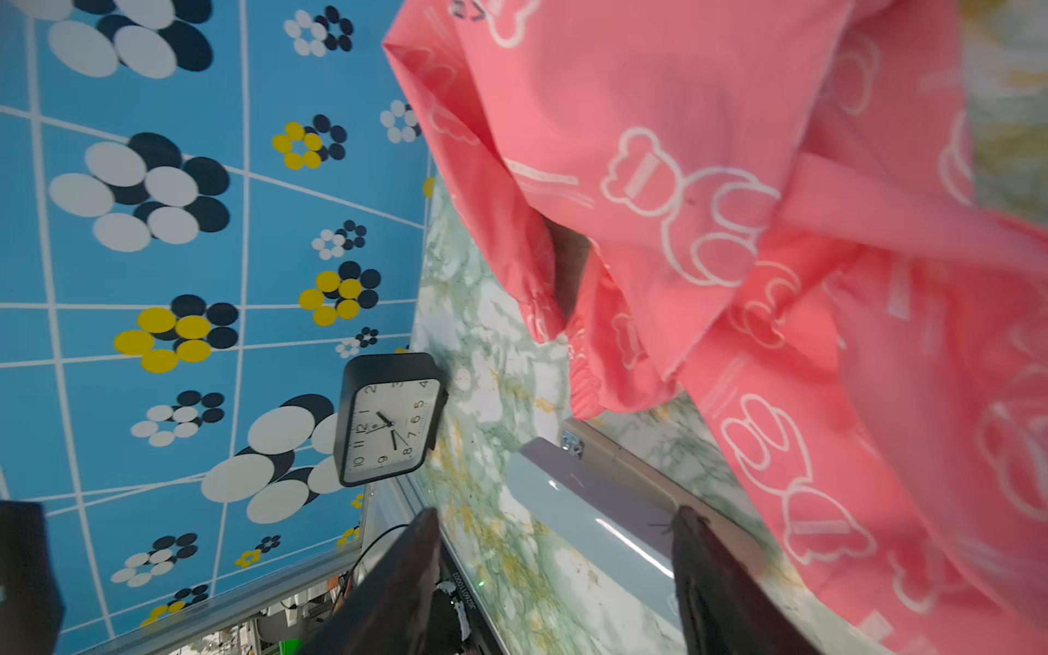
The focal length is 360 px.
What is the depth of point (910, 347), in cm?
10.6
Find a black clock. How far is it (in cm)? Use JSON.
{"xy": [394, 394], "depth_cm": 39.0}
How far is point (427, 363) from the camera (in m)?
0.424
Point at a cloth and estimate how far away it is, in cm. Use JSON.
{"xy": [740, 140], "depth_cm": 12.1}
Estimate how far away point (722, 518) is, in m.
0.207
